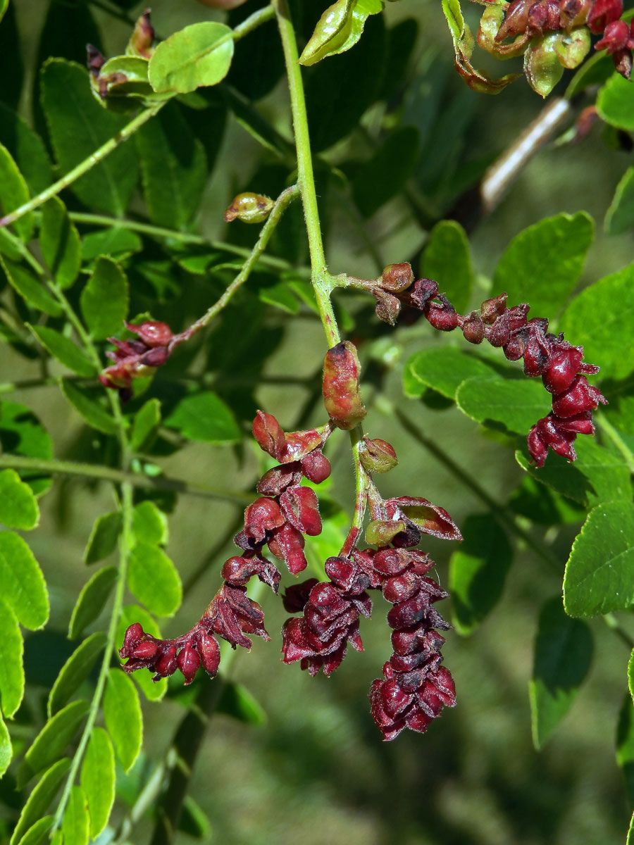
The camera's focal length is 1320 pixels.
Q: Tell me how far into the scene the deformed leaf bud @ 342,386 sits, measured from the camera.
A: 0.194 m
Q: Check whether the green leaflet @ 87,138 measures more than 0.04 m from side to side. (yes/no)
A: no
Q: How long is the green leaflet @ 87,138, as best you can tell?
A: 0.036 m
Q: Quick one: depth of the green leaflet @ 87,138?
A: 0.278 m
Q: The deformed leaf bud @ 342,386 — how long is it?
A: 0.013 m
